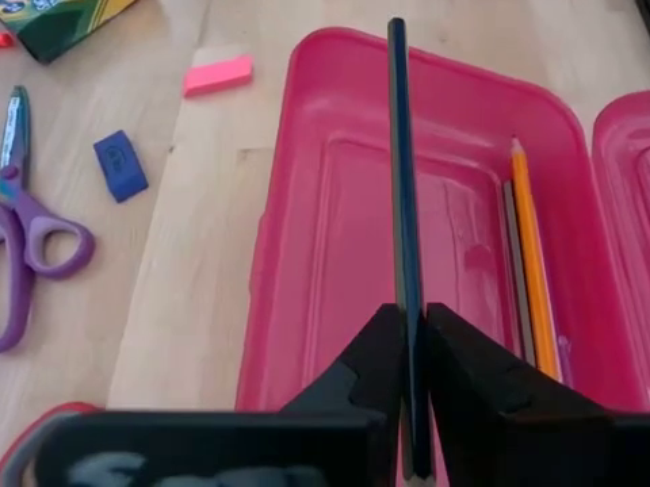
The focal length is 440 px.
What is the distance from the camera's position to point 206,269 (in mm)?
239

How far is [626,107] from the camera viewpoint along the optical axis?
0.196 meters

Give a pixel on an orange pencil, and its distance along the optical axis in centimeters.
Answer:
(532, 257), 18.7 centimeters

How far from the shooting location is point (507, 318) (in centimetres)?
18.6

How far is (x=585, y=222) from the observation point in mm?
181

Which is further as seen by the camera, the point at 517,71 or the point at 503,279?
the point at 517,71

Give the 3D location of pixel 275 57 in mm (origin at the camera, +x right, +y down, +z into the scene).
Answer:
(-33, -128, 305)

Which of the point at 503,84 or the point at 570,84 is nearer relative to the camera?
the point at 503,84

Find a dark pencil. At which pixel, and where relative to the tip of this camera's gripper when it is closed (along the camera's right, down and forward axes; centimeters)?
(398, 176), offset (0.0, -3.9, 1.7)

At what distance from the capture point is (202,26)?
33.8cm

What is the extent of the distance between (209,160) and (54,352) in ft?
0.432

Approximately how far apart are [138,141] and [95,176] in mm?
34

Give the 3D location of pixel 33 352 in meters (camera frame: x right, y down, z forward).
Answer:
(-0.149, 0.056, 0.238)

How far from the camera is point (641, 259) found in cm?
16.8

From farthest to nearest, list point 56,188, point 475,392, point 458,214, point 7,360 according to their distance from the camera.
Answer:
point 56,188, point 7,360, point 458,214, point 475,392

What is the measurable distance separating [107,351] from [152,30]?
0.249 metres

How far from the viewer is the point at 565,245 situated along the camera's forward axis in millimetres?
187

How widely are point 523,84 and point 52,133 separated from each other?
0.301 meters

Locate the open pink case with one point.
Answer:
(379, 257)

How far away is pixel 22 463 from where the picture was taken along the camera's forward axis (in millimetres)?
207
